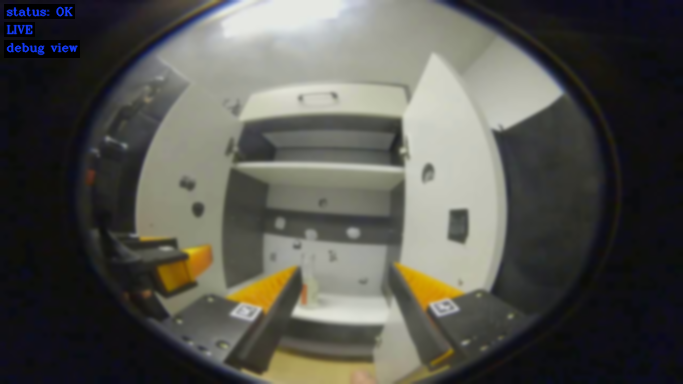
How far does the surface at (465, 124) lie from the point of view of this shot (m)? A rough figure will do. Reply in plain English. The camera is 0.13 meters from the surface at (465, 124).
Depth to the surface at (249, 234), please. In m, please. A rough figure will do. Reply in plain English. Roughly 0.53 meters.
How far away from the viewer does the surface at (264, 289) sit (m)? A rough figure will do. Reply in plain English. I'd estimate 0.10 meters.
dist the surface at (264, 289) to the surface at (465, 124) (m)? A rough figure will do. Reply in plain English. My estimate is 0.25 meters.
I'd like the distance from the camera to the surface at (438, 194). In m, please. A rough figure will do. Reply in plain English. Roughly 0.21 meters.
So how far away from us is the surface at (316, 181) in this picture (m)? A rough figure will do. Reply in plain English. 0.54 meters.
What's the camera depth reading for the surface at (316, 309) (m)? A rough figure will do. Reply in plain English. The camera is 0.41 meters from the surface at (316, 309).
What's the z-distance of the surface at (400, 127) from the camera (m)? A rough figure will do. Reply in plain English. It's 0.42 meters away.
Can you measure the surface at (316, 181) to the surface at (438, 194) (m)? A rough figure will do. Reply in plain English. My estimate is 0.40 meters.
